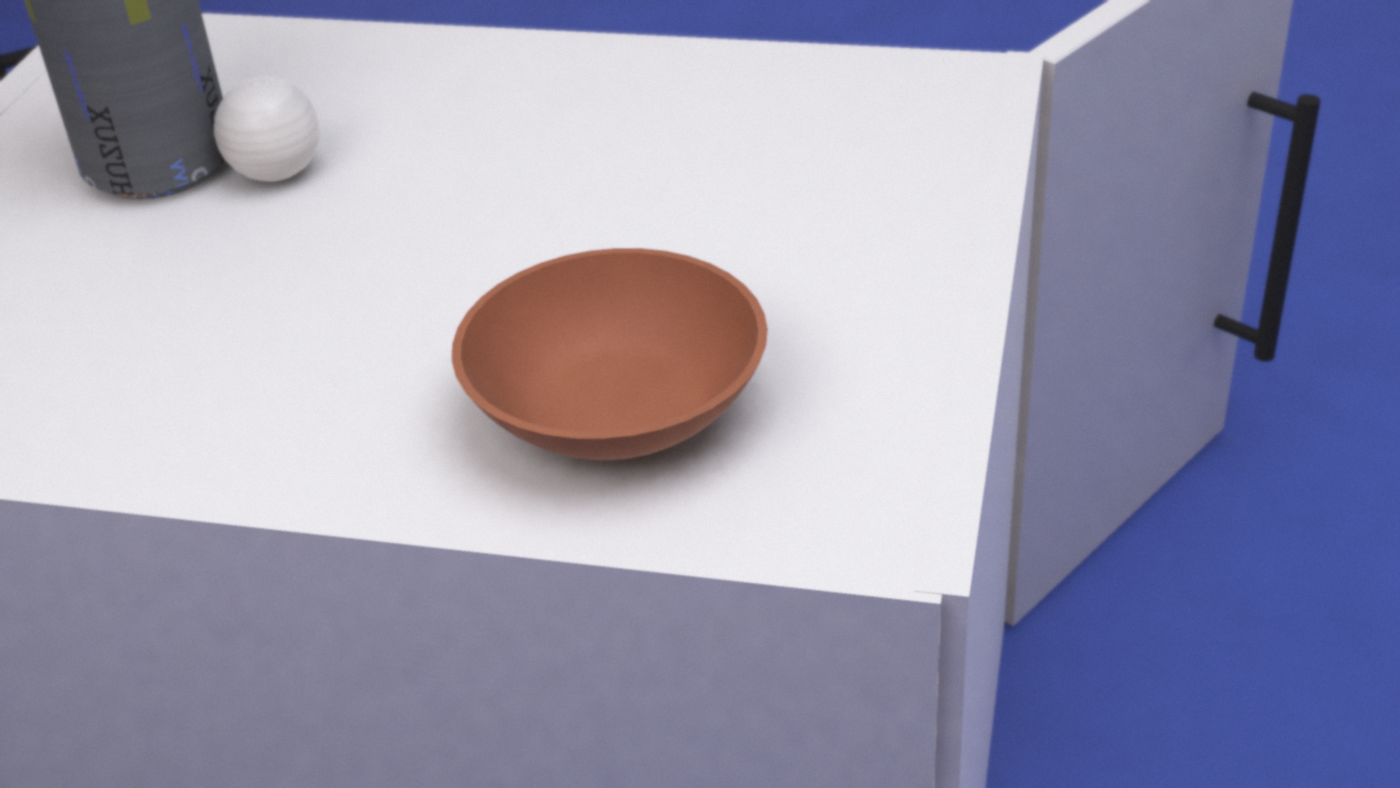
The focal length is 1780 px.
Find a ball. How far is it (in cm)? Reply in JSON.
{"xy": [267, 129], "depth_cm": 66.9}
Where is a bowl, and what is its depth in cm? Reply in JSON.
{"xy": [610, 351], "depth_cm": 59.1}
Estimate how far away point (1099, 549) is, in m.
0.987
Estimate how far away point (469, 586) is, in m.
0.535
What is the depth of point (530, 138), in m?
0.711
